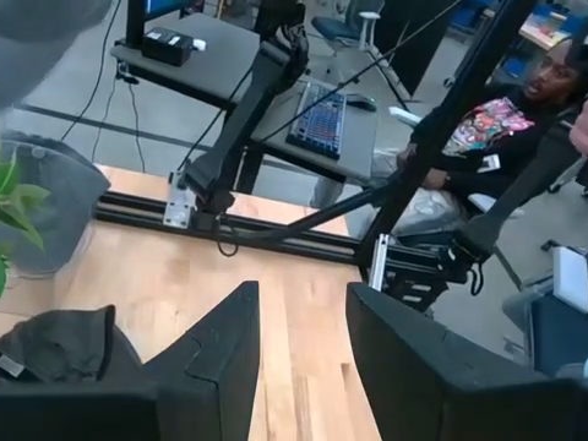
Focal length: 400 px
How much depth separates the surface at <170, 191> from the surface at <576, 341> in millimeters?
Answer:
531 mm
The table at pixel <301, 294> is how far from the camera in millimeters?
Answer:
795 mm
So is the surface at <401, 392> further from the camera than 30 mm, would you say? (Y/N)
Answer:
Y
